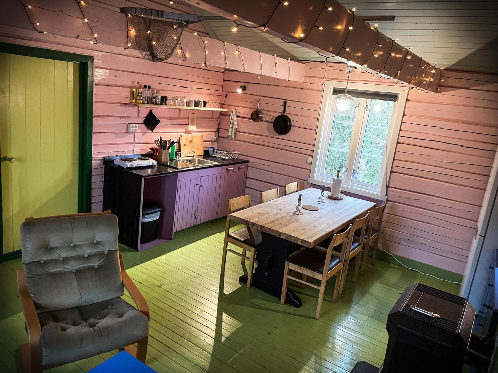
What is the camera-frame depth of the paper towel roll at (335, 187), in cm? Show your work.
Opposite edges: (337, 178), (334, 197)
Real size across the view ≈ 23.4 cm
Apparent size = √((337 − 334)² + (197 − 178)²) = 19 px
Focal length ≈ 390 px
Depth = focal length × real size ÷ apparent size = 390 × 23.4 ÷ 19 = 480.3 cm
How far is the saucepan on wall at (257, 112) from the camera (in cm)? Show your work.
Opposite edges: (257, 100), (261, 120)
Real size across the view ≈ 30.3 cm
Apparent size = √((261 − 257)² + (120 − 100)²) = 20 px
Depth = focal length × real size ÷ apparent size = 390 × 30.3 ÷ 20 = 590.9 cm
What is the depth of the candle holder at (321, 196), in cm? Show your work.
Opposite edges: (322, 186), (323, 204)
Real size across the view ≈ 22.1 cm
Apparent size = √((323 − 322)² + (204 − 186)²) = 18 px
Depth = focal length × real size ÷ apparent size = 390 × 22.1 ÷ 18 = 478.8 cm
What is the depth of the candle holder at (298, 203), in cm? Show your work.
Opposite edges: (299, 193), (300, 215)
Real size across the view ≈ 22.0 cm
Apparent size = √((300 − 299)² + (215 − 193)²) = 22 px
Depth = focal length × real size ÷ apparent size = 390 × 22.0 ÷ 22 = 390.0 cm
